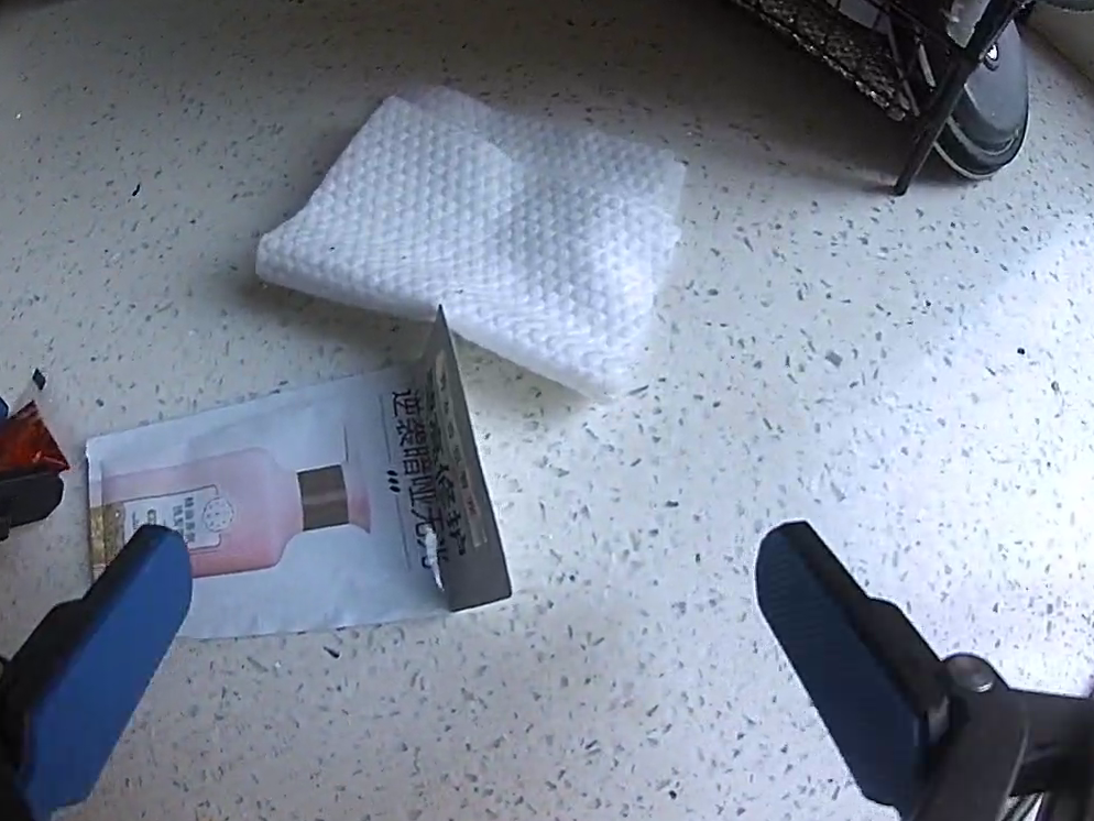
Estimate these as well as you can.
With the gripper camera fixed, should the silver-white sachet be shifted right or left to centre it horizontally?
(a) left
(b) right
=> (b) right
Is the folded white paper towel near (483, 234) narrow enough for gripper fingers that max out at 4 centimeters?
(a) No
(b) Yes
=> (a) No
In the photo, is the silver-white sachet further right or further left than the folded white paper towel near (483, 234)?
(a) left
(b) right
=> (a) left
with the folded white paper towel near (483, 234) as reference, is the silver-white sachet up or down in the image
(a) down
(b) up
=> (a) down
